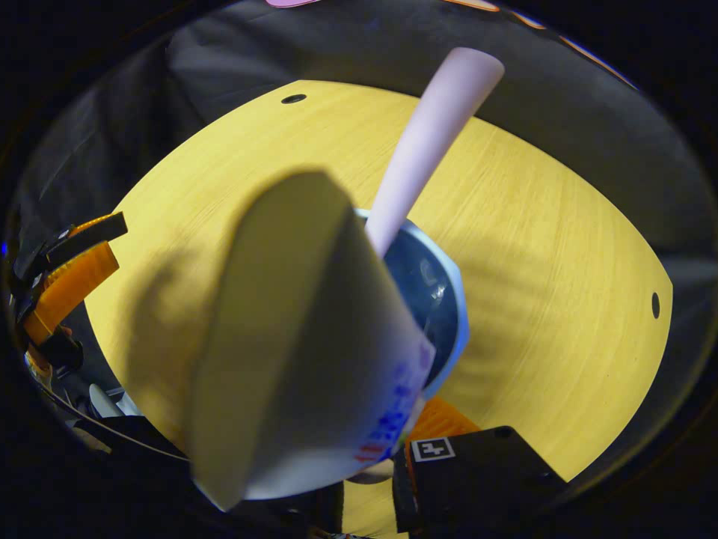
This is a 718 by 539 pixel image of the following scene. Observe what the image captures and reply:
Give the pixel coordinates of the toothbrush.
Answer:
[427,145]

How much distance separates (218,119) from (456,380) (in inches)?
25.51

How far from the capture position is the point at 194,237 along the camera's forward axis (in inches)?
9.57

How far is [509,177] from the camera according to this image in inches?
9.68

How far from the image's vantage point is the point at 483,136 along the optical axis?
280mm

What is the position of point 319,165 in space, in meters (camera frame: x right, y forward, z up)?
(-0.048, 0.266, 0.145)

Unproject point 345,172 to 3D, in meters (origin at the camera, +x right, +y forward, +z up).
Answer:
(-0.015, 0.258, 0.127)

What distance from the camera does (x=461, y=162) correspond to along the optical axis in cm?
25.6

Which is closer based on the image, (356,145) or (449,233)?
(449,233)

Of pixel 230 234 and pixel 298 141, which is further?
pixel 298 141

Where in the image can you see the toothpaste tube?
(296,337)

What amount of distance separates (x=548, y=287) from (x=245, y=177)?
0.388m

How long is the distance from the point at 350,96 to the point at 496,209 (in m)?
0.356

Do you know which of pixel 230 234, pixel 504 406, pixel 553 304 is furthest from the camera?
pixel 230 234

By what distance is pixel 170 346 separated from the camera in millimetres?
195

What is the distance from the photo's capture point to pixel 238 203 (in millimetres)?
254

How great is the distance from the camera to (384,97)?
33.3cm

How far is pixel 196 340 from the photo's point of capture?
0.196 meters
